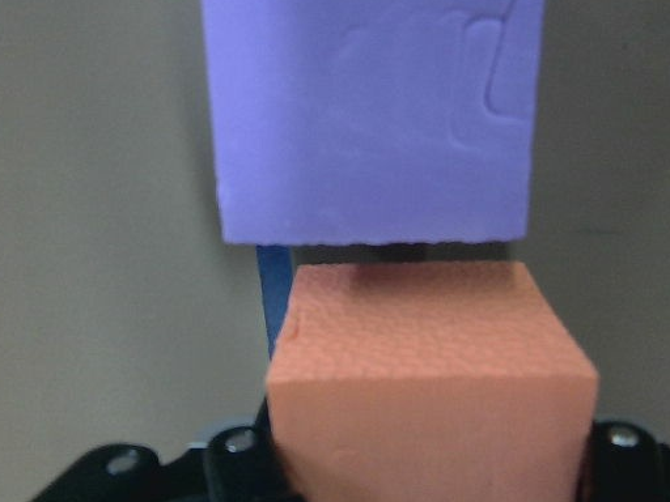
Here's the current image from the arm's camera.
distance from camera to the orange block at (427, 409)?
=> 108 millimeters
farther from camera: the surface at (8, 286) or the purple block at (373, 77)?
=> The surface at (8, 286)
How much further from the camera does the surface at (54, 433) appear to be than the surface at (422, 500)?
=> 96 millimeters
If you measured from the camera, would the surface at (37, 437) or the surface at (274, 468) be closer?
=> The surface at (274, 468)
How far into the scene is the surface at (135, 294), counting from the camera?
=> 191 millimeters
So is the surface at (581, 306) further from the camera than 300 millimeters, would you say? Answer yes or no.
=> No
